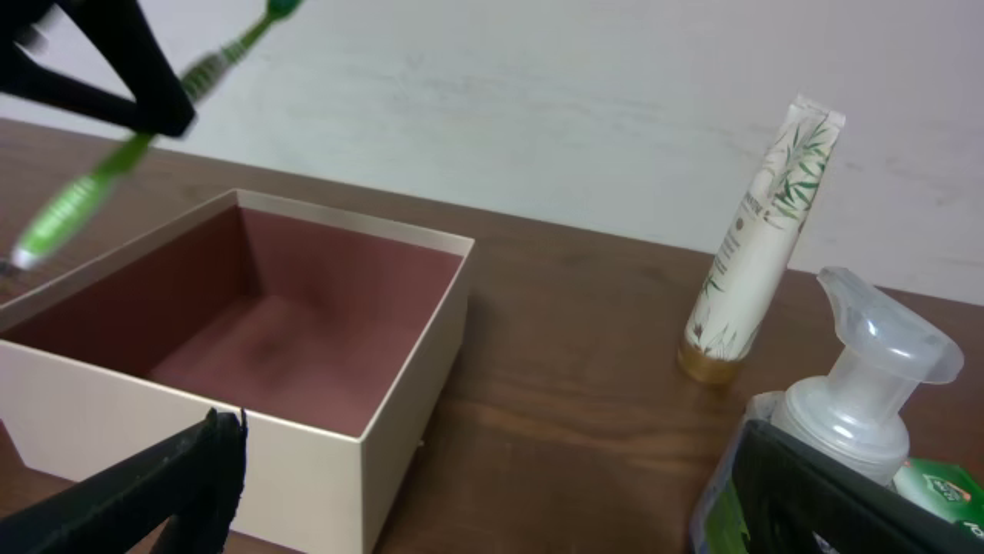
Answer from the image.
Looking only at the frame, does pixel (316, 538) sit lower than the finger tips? Yes.
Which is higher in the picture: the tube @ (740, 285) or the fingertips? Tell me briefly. The tube @ (740, 285) is higher in the picture.
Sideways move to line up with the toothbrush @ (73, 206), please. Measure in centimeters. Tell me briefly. It comes to 15.7 centimeters left.
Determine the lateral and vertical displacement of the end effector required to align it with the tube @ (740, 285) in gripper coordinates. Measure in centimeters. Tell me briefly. Move the gripper 16.9 centimeters right and 7.5 centimeters down.
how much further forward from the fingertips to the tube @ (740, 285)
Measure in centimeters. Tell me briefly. That'd be 23.2 centimeters.
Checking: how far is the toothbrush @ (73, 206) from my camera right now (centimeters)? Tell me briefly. I'd say 18.6 centimeters.
